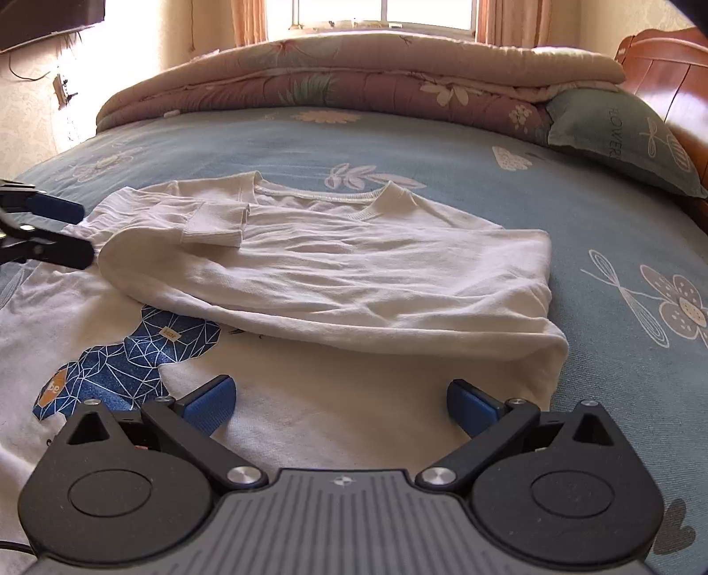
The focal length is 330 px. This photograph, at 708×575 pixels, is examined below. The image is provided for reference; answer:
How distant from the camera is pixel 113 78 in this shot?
1272 mm

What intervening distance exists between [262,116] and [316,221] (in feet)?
1.893

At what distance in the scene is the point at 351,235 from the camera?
0.779 ft

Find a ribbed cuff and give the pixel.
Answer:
(212, 225)

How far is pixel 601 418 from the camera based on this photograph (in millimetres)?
65

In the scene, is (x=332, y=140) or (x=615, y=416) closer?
(x=615, y=416)

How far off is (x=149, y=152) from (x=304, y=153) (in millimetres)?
331

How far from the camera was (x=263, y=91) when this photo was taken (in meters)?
0.753

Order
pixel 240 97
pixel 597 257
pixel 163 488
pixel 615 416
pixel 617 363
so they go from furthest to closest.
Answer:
pixel 240 97, pixel 597 257, pixel 617 363, pixel 615 416, pixel 163 488

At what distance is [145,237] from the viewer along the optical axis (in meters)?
0.194

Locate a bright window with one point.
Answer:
(385, 13)

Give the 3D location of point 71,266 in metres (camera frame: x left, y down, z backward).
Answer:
(0.159, -0.022, -0.144)

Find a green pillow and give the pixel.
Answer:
(620, 128)

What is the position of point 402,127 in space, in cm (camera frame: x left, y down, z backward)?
(-11.8, -34.4, -57.2)

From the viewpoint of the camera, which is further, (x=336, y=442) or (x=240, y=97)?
(x=240, y=97)

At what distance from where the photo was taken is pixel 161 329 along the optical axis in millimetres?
177

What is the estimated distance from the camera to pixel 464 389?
0.380 ft

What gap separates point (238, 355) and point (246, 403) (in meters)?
0.030

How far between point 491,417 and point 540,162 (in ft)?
1.817

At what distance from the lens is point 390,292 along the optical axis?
0.176 m
